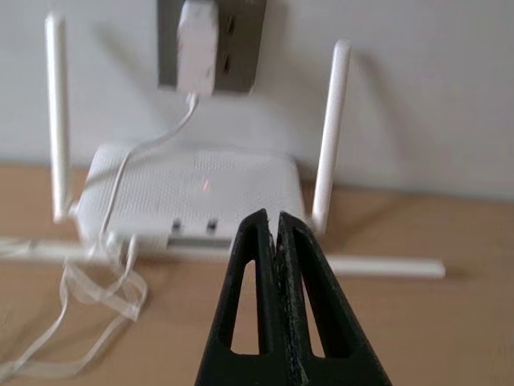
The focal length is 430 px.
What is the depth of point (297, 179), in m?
0.449
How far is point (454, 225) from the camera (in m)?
0.480
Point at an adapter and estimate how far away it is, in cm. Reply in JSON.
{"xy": [197, 44], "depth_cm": 35.2}
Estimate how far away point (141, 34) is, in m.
0.384
